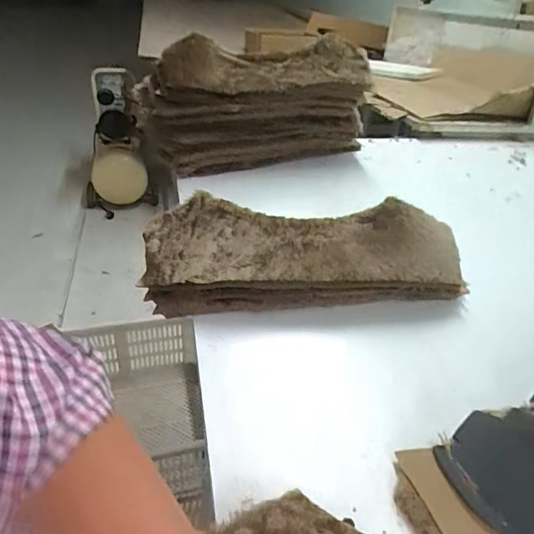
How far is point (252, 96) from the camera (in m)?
0.716
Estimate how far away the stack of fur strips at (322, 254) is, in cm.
51.5
